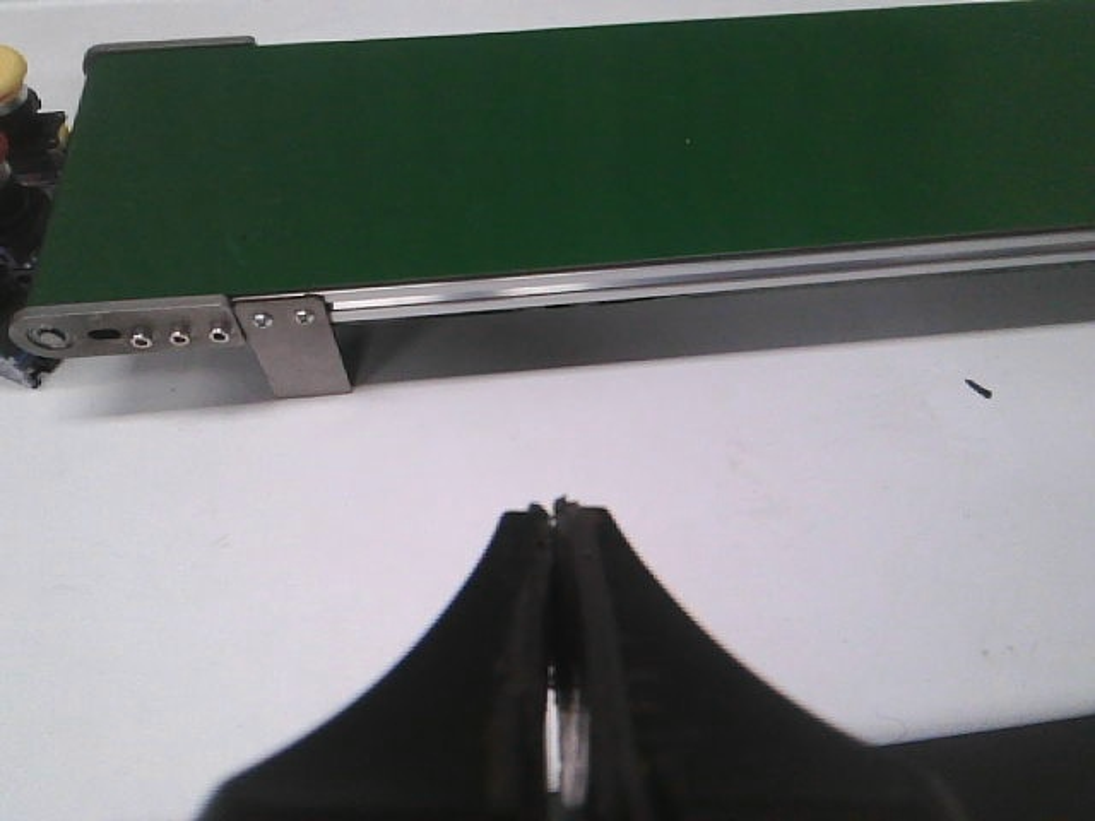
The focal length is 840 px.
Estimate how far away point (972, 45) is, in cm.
40.4
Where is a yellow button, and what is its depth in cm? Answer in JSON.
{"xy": [12, 64], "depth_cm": 36.8}
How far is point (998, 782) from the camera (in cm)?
29.5
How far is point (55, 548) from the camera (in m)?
0.333
